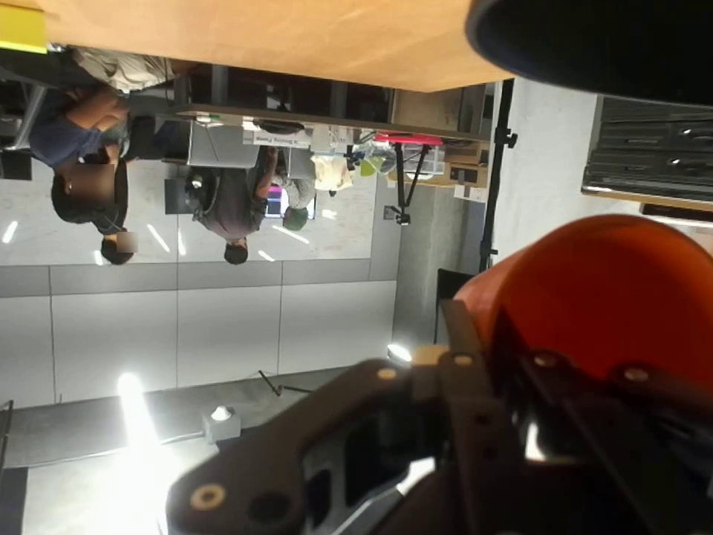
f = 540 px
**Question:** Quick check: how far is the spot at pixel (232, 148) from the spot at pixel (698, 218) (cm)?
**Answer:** Roughly 233.2cm in a straight line.

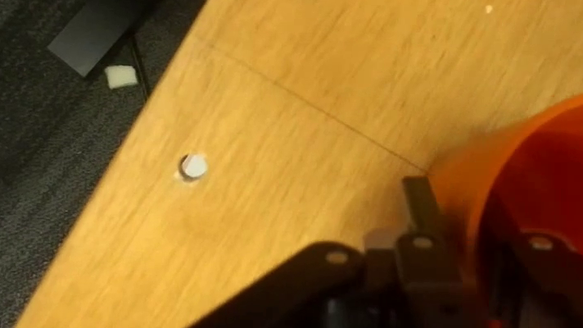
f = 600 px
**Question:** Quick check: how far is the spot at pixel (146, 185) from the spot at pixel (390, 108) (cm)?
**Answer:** Roughly 9.0cm in a straight line.

